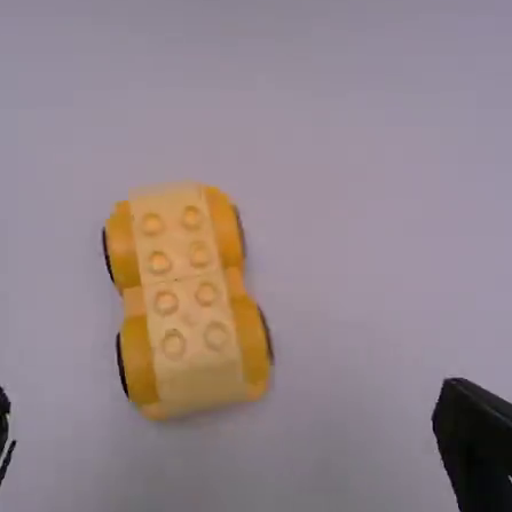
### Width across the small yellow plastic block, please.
About 4.9cm across.

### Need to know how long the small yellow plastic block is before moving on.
About 9.0cm.

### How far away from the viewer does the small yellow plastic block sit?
16.3cm, roughly.

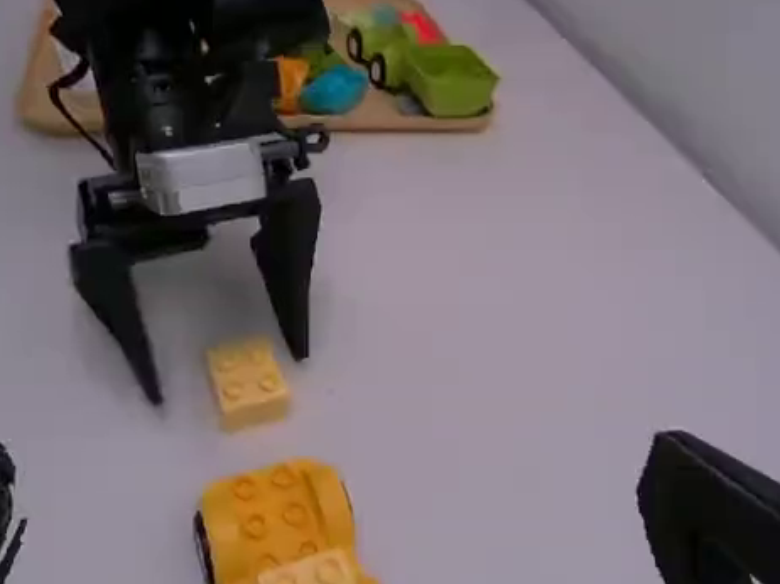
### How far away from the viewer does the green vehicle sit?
55.5cm, roughly.

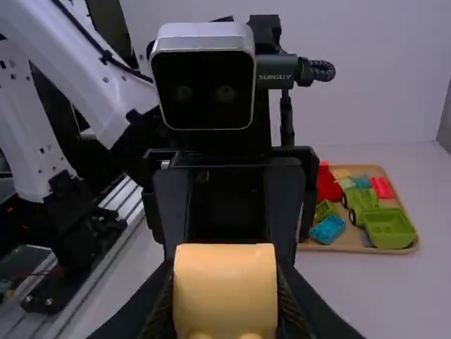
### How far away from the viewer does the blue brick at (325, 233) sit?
46.7cm, roughly.

